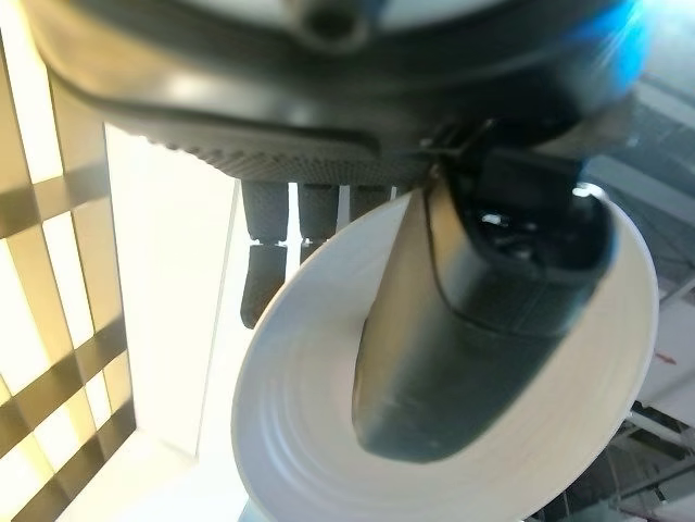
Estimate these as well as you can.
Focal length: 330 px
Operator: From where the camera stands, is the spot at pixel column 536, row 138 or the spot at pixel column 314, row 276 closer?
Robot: The spot at pixel column 536, row 138.
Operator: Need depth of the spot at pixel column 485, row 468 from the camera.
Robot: Roughly 152 mm.
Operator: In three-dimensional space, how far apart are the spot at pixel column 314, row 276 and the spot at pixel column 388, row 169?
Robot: Roughly 34 mm.
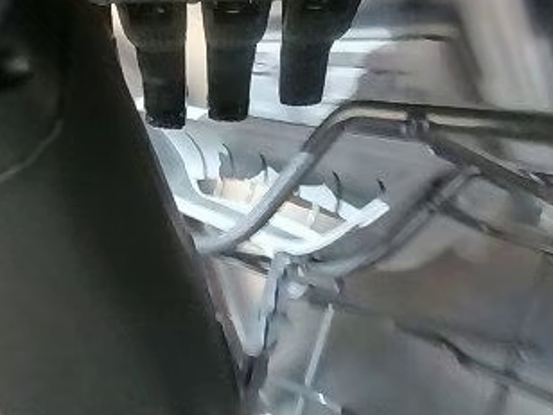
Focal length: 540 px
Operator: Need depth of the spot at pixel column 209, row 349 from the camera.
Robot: Roughly 87 mm.
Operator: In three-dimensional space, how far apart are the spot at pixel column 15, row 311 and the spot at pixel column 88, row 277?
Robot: Roughly 10 mm.
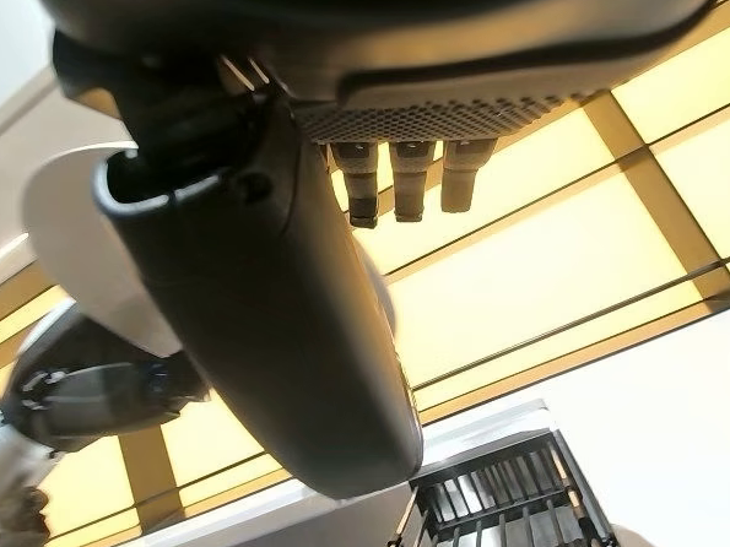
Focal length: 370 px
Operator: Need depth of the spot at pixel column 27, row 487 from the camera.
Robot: Roughly 275 mm.
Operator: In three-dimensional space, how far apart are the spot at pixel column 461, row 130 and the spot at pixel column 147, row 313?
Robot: Roughly 219 mm.
